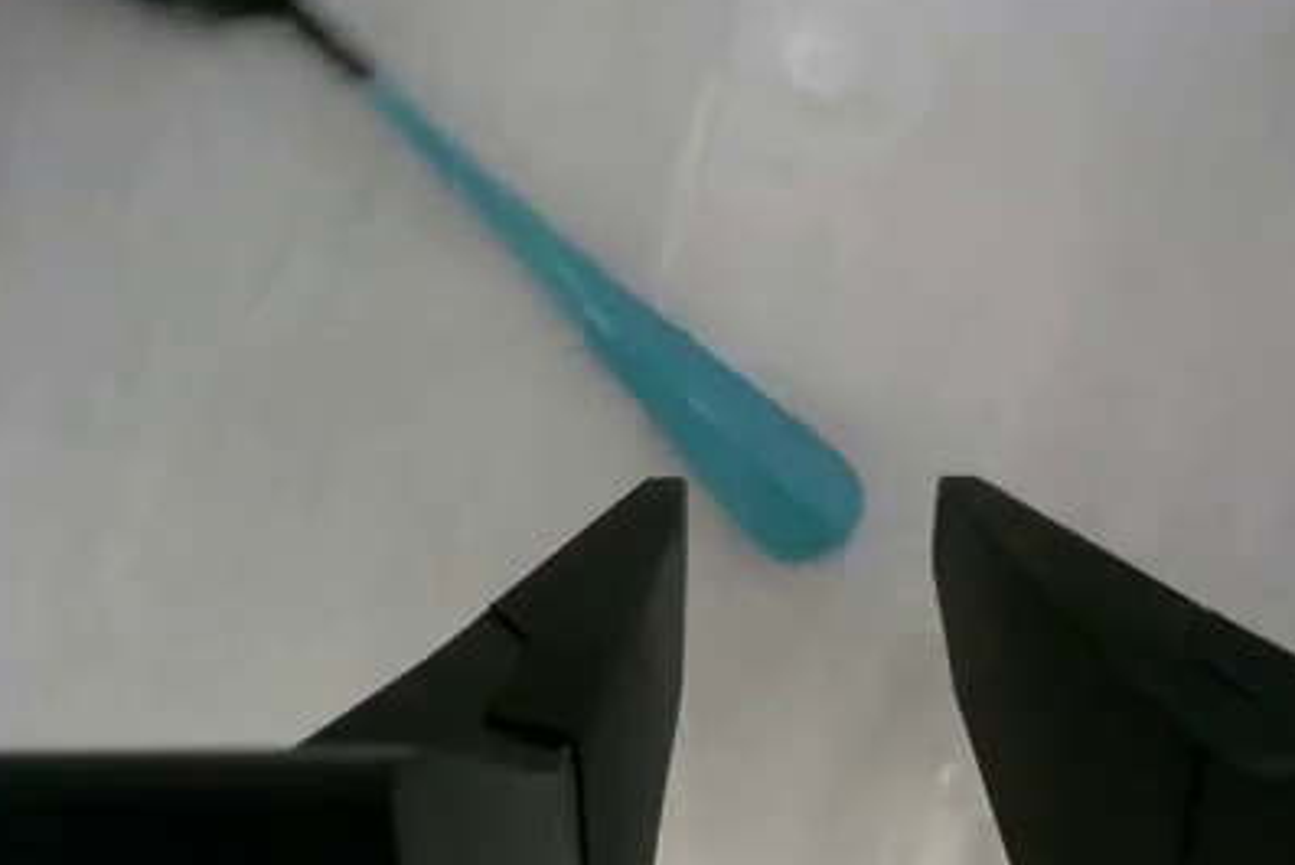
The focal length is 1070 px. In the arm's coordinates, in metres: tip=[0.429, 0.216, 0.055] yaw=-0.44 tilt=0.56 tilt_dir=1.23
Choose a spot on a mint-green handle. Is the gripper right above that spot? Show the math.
Mint-green handle: pixel (781, 478)
Where the gripper would land: (833, 551)
Offset right in the image ≈ -0.007 m
Offset up in the image ≈ 0.010 m
Image right, in the arm's axes = (cos(yaw), sin(yaw)) = (cos(-0.44), sin(-0.44)) = (0.905, -0.426)
Image up, in the arm's axes = (-sin(yaw), cos(yaw)) = (0.426, 0.905)
Move = offset right * image right + offset up * image up = -0.007 * (0.905, -0.426) + 0.010 * (0.426, 0.905) = (-0.002, 0.012) m
New position = tip + move = (0.429, 0.216) + (-0.002, 0.012) = (0.427, 0.228) m
Distance to move = sqrt((-0.002)^2 + 0.012^2) = 0.012 m
Lined up (within 0.02 m)? 0.012 < 0.02, so yes
